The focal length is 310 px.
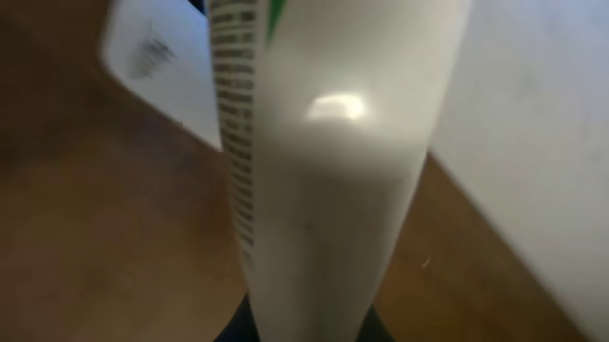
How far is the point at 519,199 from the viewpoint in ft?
1.032

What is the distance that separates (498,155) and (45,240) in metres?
0.330

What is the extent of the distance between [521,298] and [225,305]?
389mm

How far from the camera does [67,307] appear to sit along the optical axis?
0.136 metres

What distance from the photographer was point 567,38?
184mm

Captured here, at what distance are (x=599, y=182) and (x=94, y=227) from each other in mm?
364

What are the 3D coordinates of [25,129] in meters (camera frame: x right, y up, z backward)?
(-0.123, 0.018, -0.136)

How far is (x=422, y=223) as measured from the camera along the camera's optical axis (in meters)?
0.288

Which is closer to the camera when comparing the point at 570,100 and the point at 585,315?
the point at 570,100

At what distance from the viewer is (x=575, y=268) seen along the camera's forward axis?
368 millimetres

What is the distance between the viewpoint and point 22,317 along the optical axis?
12.8cm

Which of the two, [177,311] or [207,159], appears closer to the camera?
[177,311]

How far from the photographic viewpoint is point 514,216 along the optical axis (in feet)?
1.112

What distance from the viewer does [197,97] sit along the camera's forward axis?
0.147 m

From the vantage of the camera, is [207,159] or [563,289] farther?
[563,289]

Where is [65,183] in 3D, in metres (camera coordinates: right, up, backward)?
(-0.110, -0.006, -0.142)

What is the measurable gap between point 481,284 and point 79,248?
1.193ft

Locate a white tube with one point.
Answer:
[324,171]
